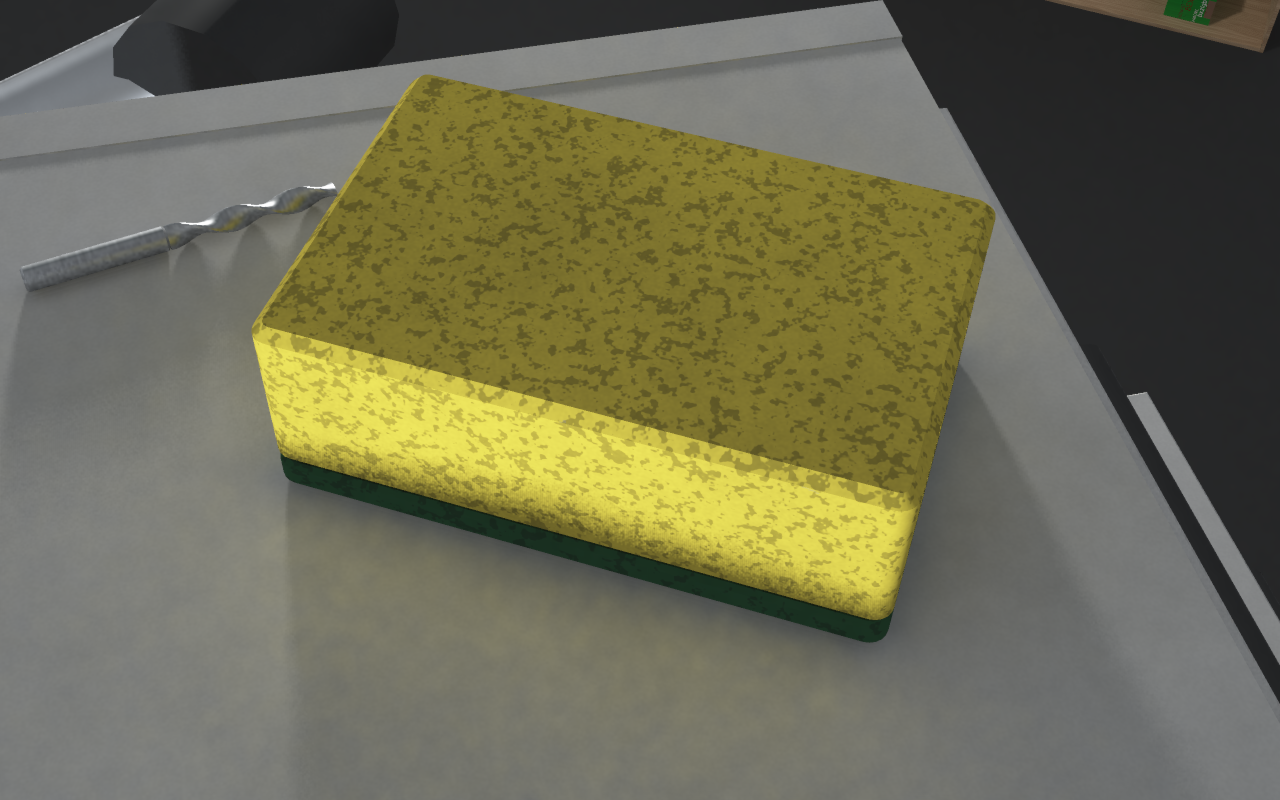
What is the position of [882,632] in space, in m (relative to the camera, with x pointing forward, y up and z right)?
(0.276, -0.039, 0.041)

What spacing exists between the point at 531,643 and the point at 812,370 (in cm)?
6.6

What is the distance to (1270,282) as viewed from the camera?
2072mm

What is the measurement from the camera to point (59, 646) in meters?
0.28

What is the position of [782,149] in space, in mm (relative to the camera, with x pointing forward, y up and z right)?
(360, 55, 31)

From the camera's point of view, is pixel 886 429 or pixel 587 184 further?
pixel 587 184

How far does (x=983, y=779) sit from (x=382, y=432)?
11.3cm

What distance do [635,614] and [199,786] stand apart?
7.6cm

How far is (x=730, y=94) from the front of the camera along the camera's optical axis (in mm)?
372

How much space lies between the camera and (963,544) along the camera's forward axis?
292 millimetres

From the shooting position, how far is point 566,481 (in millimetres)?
270

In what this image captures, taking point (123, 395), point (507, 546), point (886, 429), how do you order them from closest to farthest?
point (886, 429) → point (507, 546) → point (123, 395)

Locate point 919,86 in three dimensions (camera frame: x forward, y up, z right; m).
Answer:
(0.375, 0.071, 0.064)

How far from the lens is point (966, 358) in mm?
321

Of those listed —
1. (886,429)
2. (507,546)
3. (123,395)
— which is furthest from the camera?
(123,395)

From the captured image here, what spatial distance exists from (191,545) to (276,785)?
50 mm

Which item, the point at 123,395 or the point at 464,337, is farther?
the point at 123,395

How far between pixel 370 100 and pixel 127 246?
0.220 feet

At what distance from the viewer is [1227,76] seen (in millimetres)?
2338

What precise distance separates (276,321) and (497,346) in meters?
0.04

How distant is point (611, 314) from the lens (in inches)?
10.70

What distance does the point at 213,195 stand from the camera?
1.136 ft

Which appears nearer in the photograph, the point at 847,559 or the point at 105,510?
the point at 847,559
